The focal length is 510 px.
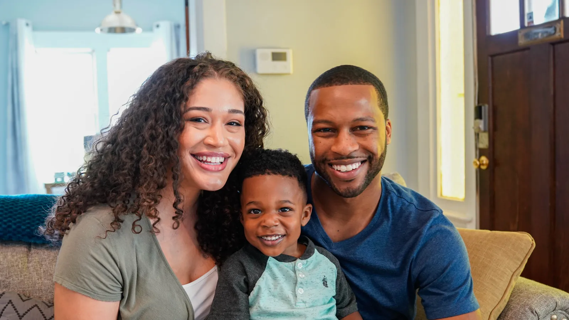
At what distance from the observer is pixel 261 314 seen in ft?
4.41

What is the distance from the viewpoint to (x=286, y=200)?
141 cm

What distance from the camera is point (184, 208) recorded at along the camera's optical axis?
1456 millimetres

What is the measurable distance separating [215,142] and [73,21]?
5.46 meters

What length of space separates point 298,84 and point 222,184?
2.04 m

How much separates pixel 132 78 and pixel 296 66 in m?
3.43

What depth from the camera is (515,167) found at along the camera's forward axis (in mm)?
2723

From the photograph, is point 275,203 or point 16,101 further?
point 16,101

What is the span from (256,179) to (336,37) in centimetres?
216

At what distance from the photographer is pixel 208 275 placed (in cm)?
143

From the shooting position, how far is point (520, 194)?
8.86 feet

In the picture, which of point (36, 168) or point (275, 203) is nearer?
point (275, 203)

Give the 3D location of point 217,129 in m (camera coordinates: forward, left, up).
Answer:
(1.31, 0.17, 0.08)

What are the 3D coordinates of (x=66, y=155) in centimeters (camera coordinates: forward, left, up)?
(602, 258, 5)

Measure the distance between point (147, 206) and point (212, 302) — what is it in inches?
13.1

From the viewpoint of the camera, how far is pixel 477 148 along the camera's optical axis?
9.70 ft

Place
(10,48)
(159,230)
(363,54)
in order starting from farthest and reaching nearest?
(10,48) → (363,54) → (159,230)

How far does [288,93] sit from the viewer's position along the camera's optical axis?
330 centimetres

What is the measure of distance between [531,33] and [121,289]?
7.63ft

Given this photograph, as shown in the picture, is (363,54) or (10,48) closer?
(363,54)

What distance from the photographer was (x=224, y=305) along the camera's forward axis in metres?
1.31

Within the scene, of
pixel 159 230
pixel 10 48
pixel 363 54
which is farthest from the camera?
pixel 10 48

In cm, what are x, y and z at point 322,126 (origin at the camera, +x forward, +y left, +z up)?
(148, -11, 10)
